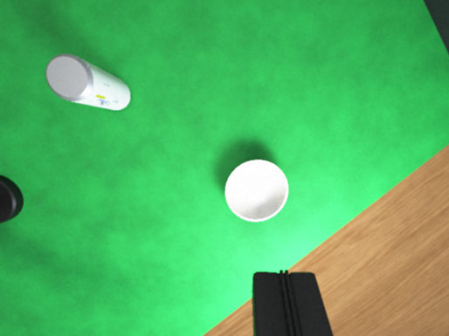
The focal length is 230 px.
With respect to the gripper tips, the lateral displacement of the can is 208 mm to the left.
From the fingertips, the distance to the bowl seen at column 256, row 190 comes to 348 mm.
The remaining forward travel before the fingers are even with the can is 226 mm.
